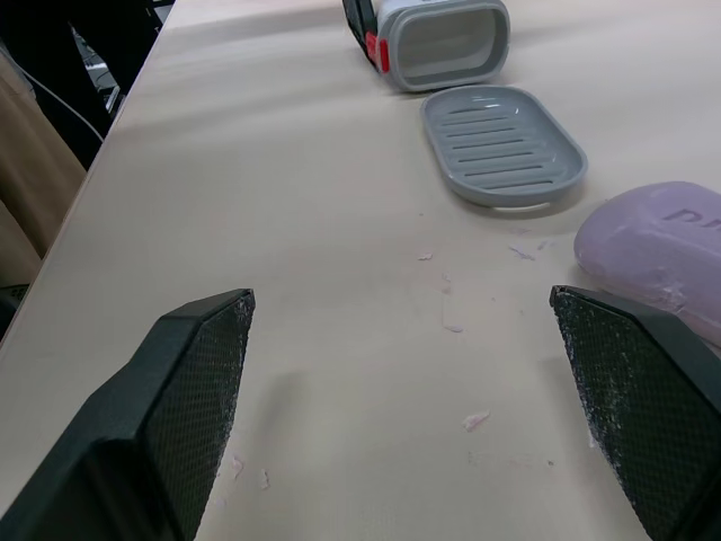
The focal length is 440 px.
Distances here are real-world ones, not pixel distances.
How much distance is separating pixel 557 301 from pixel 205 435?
78 mm

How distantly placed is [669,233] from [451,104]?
0.469ft

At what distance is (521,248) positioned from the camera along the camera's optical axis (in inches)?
5.96

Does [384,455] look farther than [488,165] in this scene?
No

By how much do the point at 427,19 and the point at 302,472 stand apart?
218mm

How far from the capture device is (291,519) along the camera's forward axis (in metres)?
0.097

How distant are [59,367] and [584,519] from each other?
0.485 ft

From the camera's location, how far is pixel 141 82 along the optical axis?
1.082 feet

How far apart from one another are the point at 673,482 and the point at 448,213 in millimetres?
119

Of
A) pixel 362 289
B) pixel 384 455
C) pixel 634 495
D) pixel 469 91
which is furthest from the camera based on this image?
pixel 469 91

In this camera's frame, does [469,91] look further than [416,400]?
Yes

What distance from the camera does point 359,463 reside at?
10.5 cm

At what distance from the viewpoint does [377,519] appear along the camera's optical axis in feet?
0.315

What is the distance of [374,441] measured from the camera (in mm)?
108

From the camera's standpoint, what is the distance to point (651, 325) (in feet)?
0.235

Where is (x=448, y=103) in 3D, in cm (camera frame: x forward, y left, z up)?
(23.1, -4.5, 8.9)

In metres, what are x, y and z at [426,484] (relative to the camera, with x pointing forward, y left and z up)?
(0.100, -0.014, -0.048)

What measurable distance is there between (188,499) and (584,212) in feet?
0.504

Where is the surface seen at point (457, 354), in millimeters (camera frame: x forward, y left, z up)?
(123, -26, -23)

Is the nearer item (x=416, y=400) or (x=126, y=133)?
(x=416, y=400)

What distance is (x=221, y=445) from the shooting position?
8.1 cm

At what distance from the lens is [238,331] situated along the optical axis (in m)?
0.092

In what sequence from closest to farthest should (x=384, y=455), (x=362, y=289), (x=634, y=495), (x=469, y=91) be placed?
(x=634, y=495) → (x=384, y=455) → (x=362, y=289) → (x=469, y=91)
